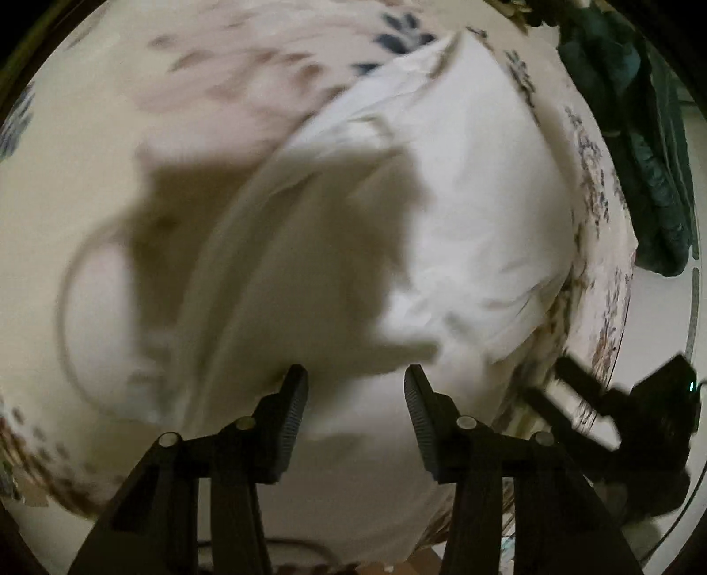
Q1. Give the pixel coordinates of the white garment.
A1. (464, 212)

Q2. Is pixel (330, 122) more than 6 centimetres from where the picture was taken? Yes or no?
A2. Yes

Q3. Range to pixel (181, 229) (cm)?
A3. 8.7 centimetres

